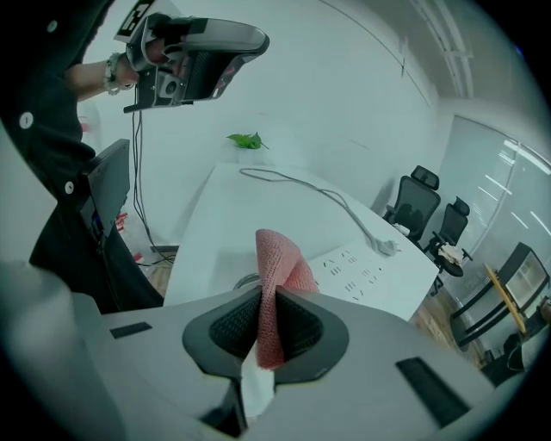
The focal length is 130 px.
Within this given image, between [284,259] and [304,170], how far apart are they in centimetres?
85.8

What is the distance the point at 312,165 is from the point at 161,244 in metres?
1.384

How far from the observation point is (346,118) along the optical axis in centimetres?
74.9

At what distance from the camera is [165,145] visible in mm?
562

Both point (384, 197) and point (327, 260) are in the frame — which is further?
point (384, 197)

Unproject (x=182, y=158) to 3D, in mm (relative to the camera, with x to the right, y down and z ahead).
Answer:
(-546, -383, 637)

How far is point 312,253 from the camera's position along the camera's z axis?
0.214 metres

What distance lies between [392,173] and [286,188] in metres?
1.629

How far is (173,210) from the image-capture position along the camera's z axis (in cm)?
79.4

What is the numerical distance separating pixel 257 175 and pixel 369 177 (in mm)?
1243

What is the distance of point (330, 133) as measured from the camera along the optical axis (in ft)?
2.617

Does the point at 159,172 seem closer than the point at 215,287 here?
No

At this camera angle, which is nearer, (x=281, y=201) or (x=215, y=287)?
(x=215, y=287)

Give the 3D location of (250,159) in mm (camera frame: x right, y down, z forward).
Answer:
(-144, -386, 741)

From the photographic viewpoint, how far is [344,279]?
0.145 metres

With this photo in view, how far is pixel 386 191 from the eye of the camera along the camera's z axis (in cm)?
135.8

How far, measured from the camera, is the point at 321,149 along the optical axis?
854 mm

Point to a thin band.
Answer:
[111, 76]
